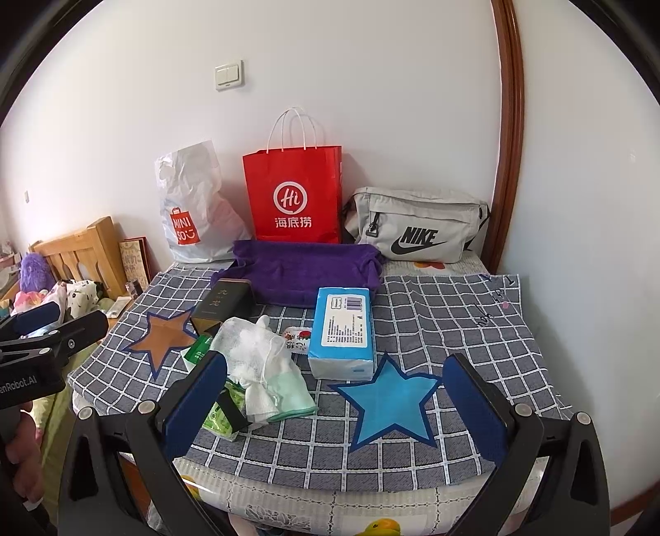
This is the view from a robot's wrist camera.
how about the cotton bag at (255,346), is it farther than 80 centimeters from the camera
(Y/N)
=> N
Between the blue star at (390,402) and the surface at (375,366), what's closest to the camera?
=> the blue star at (390,402)
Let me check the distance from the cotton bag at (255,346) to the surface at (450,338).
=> 32.3 centimeters
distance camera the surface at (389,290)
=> 53.6 centimeters
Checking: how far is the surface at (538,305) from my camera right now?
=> 50.2 centimeters
